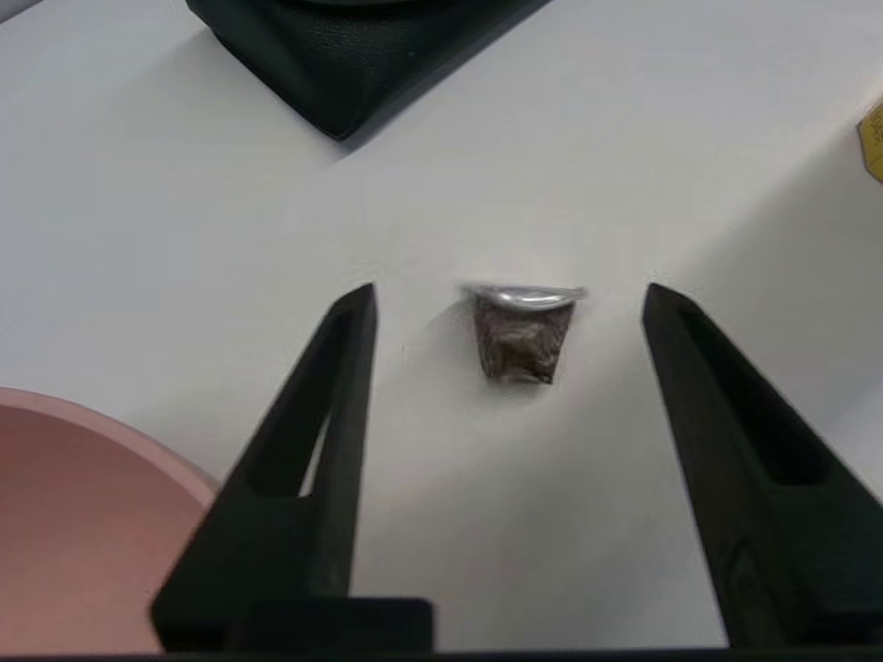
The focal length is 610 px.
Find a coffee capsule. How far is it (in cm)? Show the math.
Position in the image: (521, 338)
Opposite edges: (520, 382), (524, 286)
Apparent size = √((524 − 520)² + (382 − 286)²) = 96 px
Physical size ≈ 2.8 cm
Distance from the camera = focal length × physical size / apparent size = 610 × 2.8 / 96 = 17.8 cm
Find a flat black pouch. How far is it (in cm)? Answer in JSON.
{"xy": [349, 40], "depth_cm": 18.4}
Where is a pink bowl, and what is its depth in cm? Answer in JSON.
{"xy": [1, 493], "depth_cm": 13.7}
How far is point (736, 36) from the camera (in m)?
0.20
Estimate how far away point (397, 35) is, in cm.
18.6
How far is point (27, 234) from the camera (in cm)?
19.7
